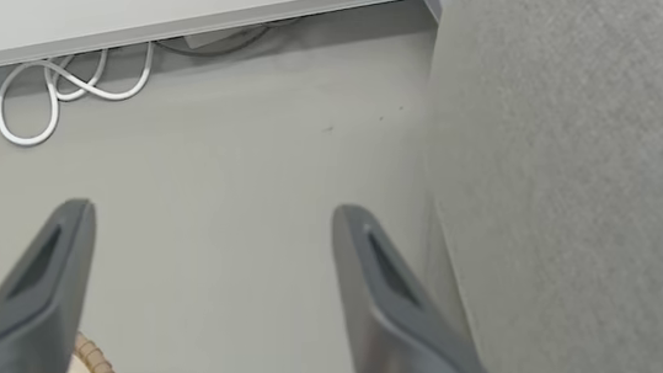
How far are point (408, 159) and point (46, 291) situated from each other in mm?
540

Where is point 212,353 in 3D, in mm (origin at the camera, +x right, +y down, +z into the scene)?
(-96, 134, 470)

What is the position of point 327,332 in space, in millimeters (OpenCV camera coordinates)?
(-5, 116, 484)

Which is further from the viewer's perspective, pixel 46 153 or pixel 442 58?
pixel 46 153

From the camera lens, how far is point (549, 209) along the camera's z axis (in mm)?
235

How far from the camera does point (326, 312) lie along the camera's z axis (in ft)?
1.63

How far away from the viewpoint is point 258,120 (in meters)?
0.65

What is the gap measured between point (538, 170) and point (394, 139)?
0.38 meters

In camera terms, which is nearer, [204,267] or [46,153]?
[204,267]

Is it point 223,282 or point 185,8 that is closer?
point 223,282

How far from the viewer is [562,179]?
0.743ft

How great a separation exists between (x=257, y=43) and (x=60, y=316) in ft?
2.26

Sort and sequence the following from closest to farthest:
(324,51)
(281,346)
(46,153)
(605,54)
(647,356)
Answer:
(647,356)
(605,54)
(281,346)
(46,153)
(324,51)

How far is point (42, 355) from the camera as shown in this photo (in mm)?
75

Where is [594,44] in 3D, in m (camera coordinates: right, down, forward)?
(0.085, -0.047, 0.216)

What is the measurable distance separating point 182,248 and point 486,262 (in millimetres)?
315

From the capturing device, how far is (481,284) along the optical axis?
316 millimetres

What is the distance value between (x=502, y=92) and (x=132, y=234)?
388 mm

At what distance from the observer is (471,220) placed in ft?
1.06

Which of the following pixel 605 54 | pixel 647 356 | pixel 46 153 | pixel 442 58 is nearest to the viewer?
pixel 647 356

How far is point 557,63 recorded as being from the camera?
233 millimetres

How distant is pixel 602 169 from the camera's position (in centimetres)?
20.4

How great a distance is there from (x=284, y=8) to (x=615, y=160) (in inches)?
20.16
